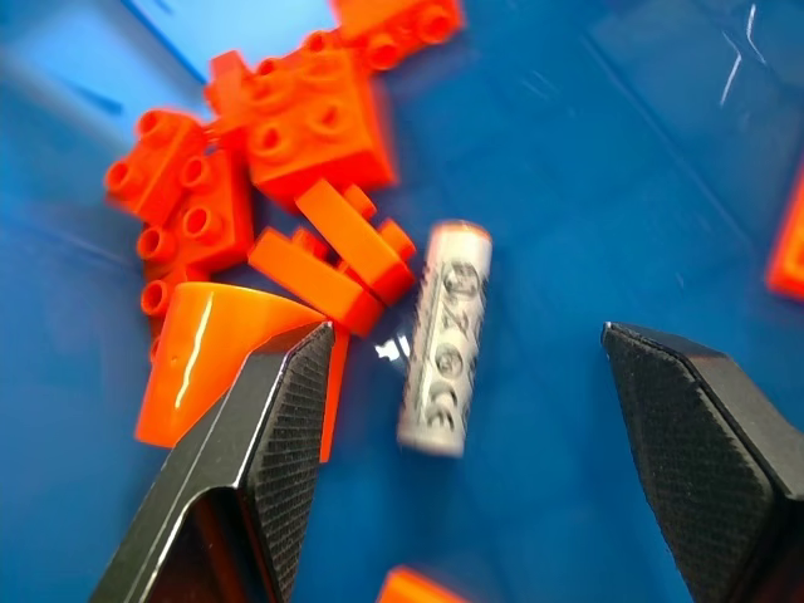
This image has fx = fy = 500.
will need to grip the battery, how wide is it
1.4 cm
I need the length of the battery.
5.0 cm
